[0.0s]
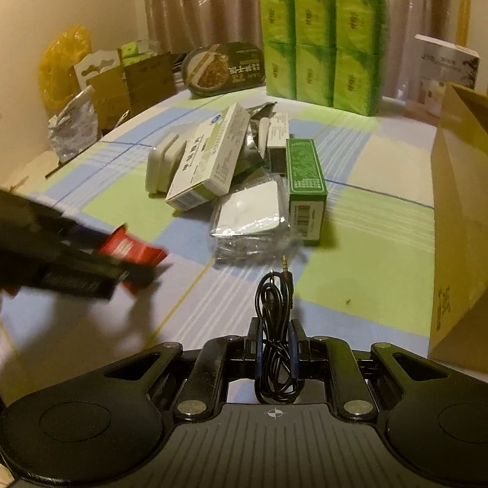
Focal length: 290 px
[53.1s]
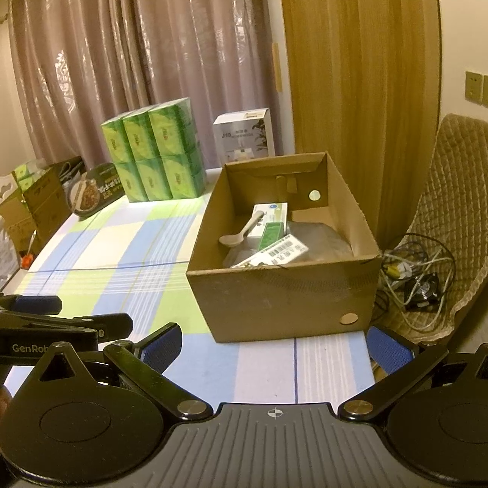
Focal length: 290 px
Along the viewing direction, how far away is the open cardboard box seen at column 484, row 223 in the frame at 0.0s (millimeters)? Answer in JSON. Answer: {"answer_mm": 126}
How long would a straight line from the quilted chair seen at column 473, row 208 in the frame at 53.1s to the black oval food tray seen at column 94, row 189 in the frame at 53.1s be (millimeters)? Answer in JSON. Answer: {"answer_mm": 1060}
